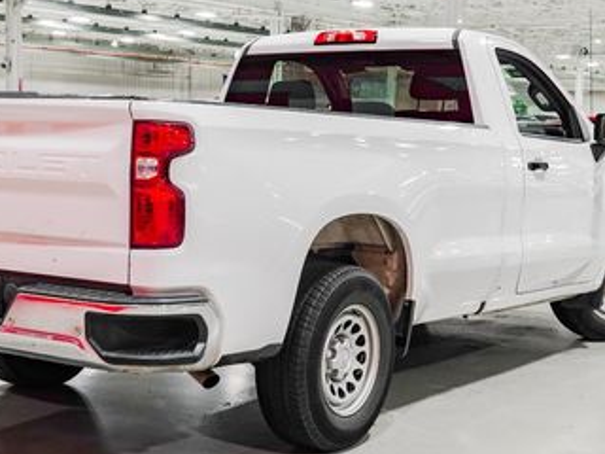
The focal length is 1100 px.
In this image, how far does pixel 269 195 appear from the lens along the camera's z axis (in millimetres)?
3977

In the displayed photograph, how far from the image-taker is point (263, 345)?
4.05m

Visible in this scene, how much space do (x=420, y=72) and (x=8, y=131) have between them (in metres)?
2.52

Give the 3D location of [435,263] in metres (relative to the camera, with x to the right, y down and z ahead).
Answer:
(0.60, 0.17, 4.98)

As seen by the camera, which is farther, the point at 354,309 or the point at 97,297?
the point at 354,309

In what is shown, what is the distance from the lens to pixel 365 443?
183 inches

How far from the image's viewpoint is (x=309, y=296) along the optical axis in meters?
4.30

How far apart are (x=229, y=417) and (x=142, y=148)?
181 centimetres

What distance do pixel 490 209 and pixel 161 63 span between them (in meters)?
44.3

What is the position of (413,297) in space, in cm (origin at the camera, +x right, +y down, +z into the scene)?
(48, 31, 487)

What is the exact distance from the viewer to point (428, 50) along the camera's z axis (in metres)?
5.66

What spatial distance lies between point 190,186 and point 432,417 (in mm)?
2037

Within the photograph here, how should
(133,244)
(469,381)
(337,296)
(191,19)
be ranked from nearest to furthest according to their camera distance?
(133,244) < (337,296) < (469,381) < (191,19)

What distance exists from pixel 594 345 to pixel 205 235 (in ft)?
13.3

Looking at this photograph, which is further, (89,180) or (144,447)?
(144,447)

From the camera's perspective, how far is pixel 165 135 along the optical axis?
3.62 metres

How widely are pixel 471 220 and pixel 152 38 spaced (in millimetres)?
34082

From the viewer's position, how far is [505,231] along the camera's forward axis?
18.0ft

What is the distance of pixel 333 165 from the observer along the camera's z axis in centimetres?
428

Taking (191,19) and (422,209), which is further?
(191,19)

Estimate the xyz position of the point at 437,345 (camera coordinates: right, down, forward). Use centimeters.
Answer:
(83, 73, 686)

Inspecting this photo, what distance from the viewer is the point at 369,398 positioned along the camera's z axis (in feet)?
15.2

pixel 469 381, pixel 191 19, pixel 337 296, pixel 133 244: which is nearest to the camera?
pixel 133 244
